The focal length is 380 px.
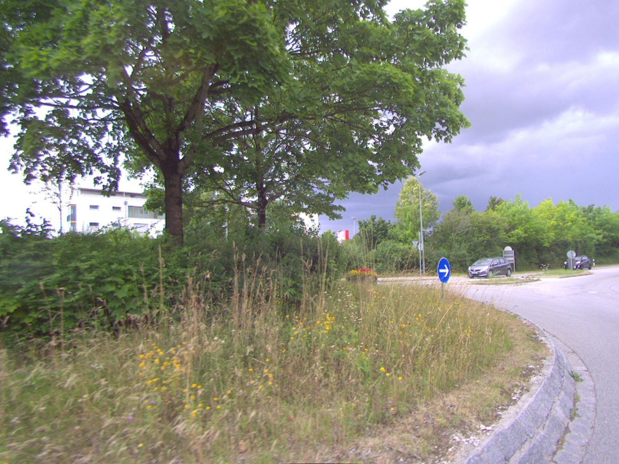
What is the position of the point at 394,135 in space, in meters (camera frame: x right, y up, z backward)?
(1.22, 1.33, -5.41)

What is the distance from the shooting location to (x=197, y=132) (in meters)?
6.29

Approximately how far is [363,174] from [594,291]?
13.1 m

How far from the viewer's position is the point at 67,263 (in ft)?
14.6

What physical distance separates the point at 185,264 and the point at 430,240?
117 ft

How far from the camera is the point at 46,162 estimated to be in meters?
7.73

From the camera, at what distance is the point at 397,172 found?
490 cm

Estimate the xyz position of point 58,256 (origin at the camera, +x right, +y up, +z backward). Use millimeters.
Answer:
(-2956, -284, -4602)

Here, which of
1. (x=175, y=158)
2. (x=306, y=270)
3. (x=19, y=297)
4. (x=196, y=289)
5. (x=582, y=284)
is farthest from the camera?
(x=582, y=284)

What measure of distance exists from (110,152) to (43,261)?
4.39 metres

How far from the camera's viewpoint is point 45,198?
13289 millimetres

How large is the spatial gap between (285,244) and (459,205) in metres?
31.4

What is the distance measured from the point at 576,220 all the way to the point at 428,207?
20.6m

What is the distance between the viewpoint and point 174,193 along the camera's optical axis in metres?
6.49

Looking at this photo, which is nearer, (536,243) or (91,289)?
(91,289)

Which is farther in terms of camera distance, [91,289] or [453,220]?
[453,220]

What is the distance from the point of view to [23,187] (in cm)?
1279

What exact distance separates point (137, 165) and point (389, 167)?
328 inches

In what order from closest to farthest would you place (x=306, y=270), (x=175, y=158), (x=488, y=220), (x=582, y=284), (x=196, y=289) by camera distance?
(x=196, y=289)
(x=175, y=158)
(x=306, y=270)
(x=582, y=284)
(x=488, y=220)

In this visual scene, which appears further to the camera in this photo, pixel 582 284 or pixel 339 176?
pixel 582 284

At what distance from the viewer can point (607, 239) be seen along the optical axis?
6349 centimetres

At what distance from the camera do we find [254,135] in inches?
201

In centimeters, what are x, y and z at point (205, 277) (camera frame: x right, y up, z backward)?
(-142, -60, -530)
